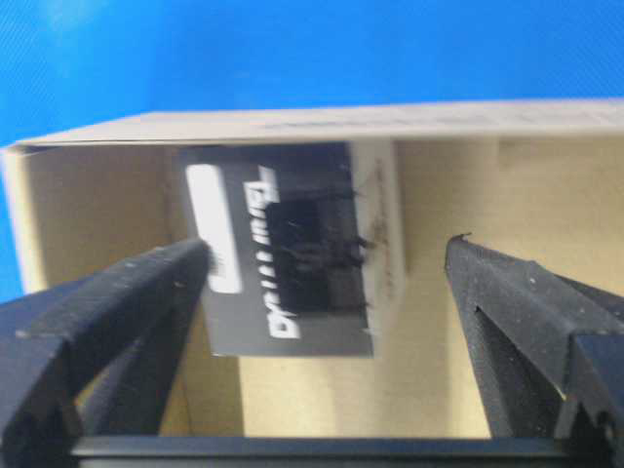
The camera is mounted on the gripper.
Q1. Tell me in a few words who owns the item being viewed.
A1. Can't tell from the photo.

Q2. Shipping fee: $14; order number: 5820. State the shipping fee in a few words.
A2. $14

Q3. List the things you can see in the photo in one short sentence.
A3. A small box with a black face and white markings, a larger tan open container around it, a blue surface, and dark gripper fingers.

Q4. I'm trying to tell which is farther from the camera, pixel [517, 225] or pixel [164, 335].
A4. Pixel [517, 225].

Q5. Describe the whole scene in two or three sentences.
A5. The camera looks down into a tan, open-topped container that holds a small box with a black face and white lettering. Dark gripper fingers reach in from the lower left and right corners. A bright blue surface is visible beyond the container's edge.

